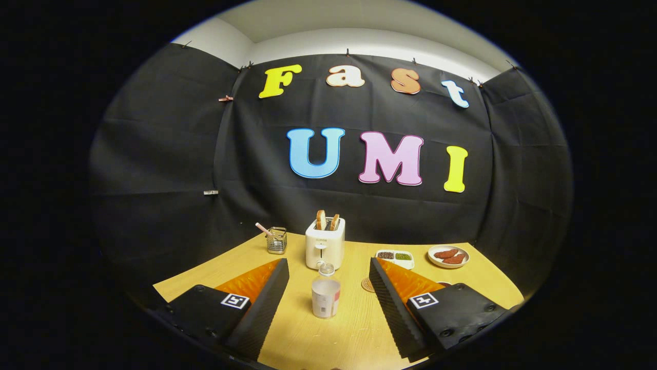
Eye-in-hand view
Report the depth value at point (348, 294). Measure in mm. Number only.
386
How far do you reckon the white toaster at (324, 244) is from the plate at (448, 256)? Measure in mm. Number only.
525
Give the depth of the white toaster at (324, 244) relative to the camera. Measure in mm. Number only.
491
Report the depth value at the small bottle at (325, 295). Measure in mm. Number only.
256
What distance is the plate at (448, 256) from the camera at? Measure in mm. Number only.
534
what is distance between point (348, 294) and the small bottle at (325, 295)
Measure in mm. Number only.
180
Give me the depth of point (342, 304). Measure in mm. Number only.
339
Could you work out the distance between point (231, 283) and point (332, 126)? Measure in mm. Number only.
900
